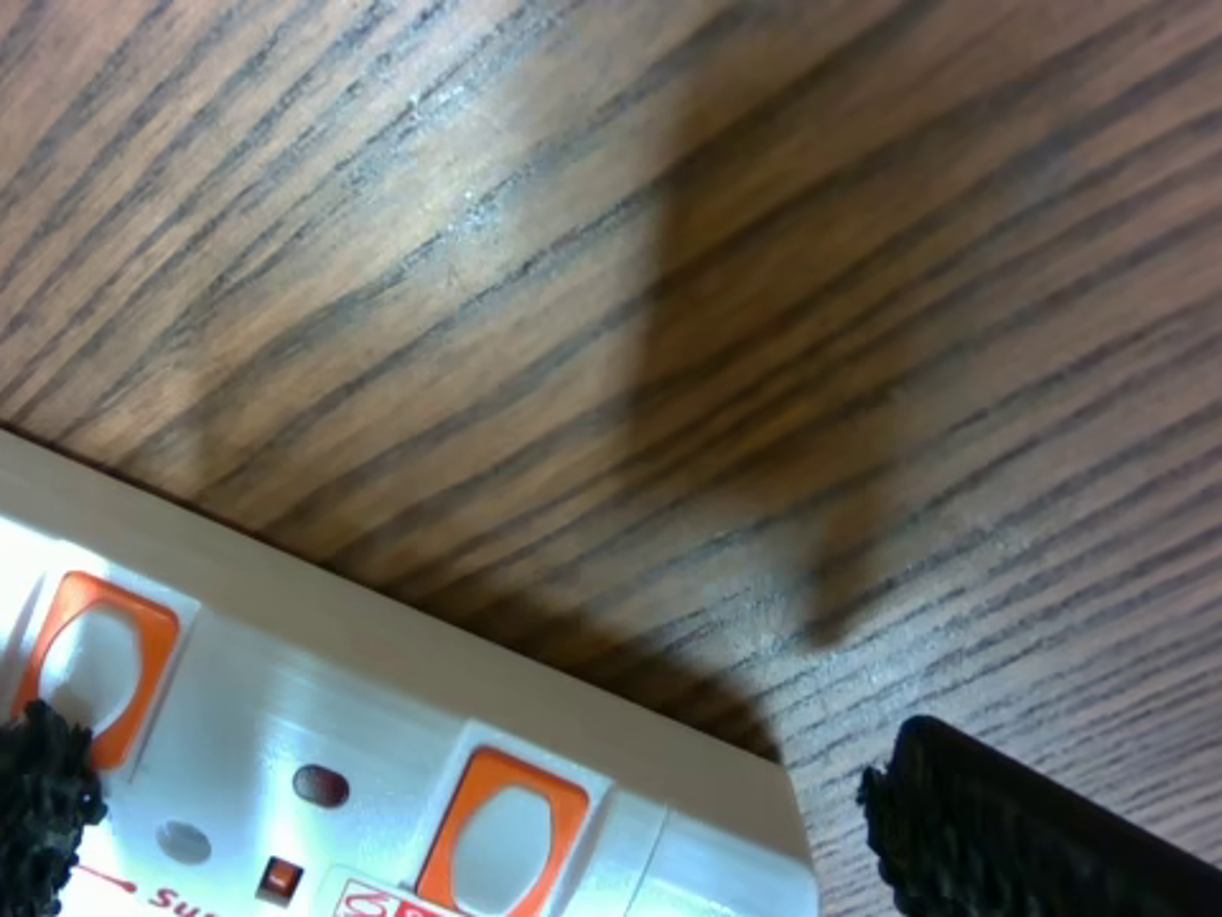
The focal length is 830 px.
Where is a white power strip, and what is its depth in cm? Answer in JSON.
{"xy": [360, 767], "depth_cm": 9.9}
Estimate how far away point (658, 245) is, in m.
0.095
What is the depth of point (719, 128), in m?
0.090
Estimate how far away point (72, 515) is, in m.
0.102
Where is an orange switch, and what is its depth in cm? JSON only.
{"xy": [512, 824], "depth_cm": 10.0}
